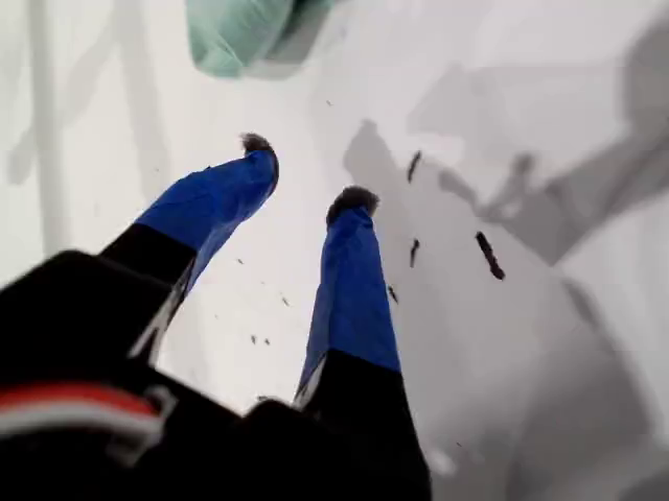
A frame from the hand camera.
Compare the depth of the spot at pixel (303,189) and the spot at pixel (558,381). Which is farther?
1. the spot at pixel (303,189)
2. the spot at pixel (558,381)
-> 1.
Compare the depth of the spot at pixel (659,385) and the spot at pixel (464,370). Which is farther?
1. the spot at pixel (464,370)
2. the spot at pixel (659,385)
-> 1.
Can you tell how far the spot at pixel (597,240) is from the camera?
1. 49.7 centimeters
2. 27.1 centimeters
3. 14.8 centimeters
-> 3.
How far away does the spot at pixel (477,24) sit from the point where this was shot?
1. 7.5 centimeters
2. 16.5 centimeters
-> 2.
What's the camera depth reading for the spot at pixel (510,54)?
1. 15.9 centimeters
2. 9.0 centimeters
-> 1.
